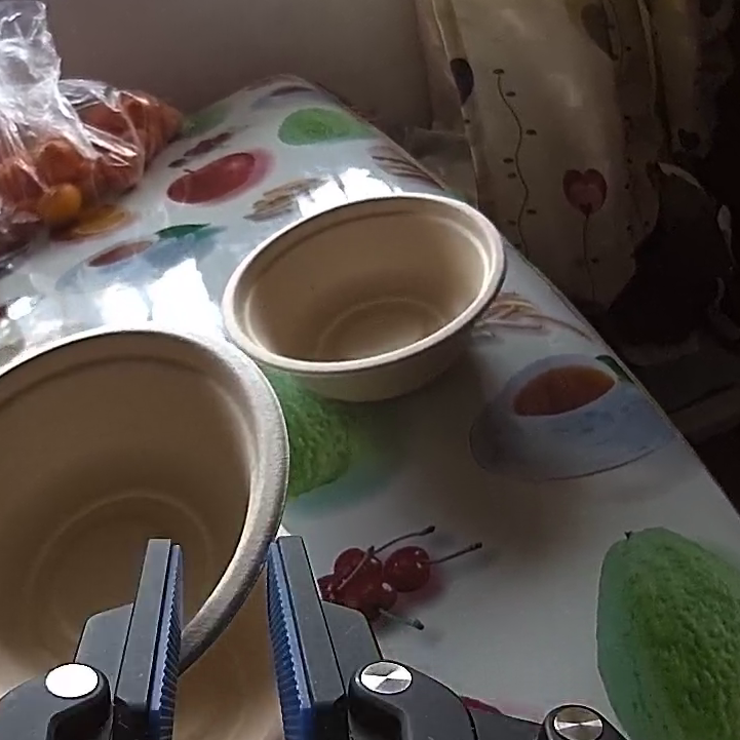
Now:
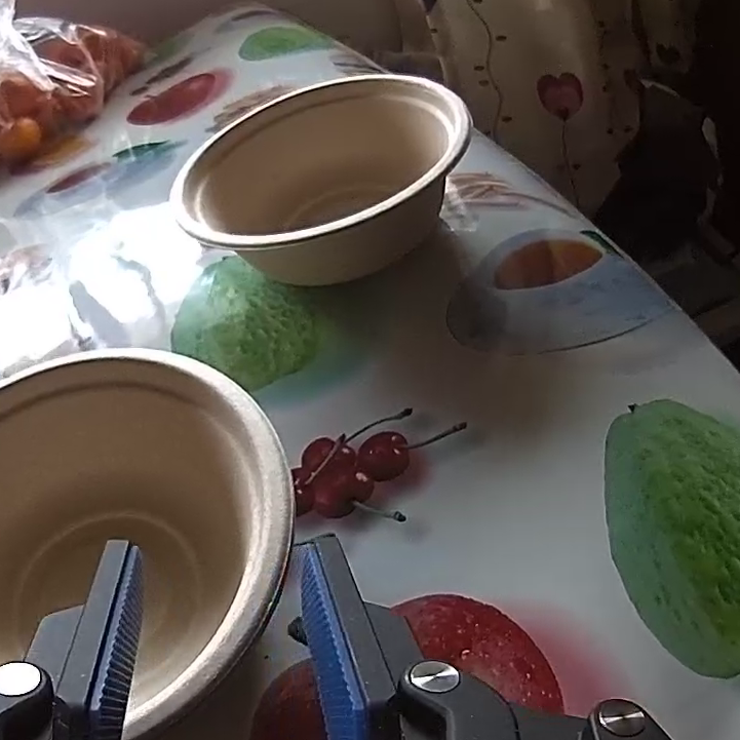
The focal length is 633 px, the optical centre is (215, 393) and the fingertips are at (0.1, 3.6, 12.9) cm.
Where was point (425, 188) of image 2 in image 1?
[461, 326]
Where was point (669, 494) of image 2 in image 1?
[652, 613]
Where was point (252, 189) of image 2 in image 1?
[295, 296]
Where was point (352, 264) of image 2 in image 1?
[388, 385]
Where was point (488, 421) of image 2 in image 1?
[500, 542]
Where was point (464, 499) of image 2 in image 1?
[475, 612]
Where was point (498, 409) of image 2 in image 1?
[510, 531]
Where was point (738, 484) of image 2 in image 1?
[715, 605]
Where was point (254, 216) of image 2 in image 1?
[295, 323]
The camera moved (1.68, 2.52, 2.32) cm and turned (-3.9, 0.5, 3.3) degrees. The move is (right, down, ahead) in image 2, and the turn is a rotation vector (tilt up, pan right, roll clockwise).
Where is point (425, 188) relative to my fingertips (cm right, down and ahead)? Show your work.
In image 1: (461, 326)
Lens distortion: too large to triangulate
Depth by eye: about 20.2 cm
Right of the camera: about 7.3 cm
Down from the camera: about -7.1 cm
Offset = (right, down, depth) - fingertips = (7.3, -7.1, 20.2) - (0.1, 3.6, 12.9) = (7.2, -10.7, 7.3) cm
Would closing now pinch that exact spot? no
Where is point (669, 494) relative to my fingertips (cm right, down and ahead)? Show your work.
In image 1: (652, 613)
Lens distortion: too large to triangulate
Depth by eye: about 15.0 cm
Right of the camera: about 13.4 cm
Down from the camera: about 3.0 cm
Offset = (right, down, depth) - fingertips = (13.4, 3.0, 15.0) - (0.1, 3.6, 12.9) = (13.3, -0.6, 2.1) cm
Would closing now pinch that exact spot? no
